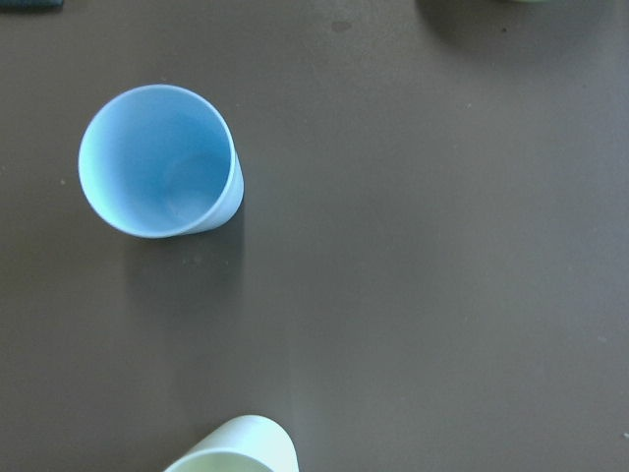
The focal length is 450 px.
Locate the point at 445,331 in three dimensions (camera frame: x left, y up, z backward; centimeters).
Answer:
(-8.3, -6.2, -29.1)

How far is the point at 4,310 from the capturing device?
0.983ft

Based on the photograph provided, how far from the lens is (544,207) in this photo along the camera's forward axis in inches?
11.66

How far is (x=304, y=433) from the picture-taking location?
0.947ft

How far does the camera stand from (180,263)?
0.299 meters

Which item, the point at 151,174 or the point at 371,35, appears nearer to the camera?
the point at 151,174

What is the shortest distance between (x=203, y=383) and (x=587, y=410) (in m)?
0.244

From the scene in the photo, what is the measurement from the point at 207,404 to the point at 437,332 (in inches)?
6.08

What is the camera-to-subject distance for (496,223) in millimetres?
296

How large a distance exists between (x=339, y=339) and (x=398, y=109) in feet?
0.514

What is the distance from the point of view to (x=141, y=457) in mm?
290

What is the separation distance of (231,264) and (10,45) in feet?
0.716

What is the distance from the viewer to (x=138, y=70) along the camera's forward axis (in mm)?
311

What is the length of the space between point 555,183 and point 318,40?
7.24 inches

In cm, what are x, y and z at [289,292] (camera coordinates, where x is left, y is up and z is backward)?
(1.7, -3.8, -29.6)

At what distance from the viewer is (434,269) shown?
29.5cm

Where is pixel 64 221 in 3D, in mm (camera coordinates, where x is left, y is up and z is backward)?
(168, 9, -303)

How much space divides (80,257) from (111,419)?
0.352ft

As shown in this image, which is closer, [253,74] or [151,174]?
[151,174]

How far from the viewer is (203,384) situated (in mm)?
293
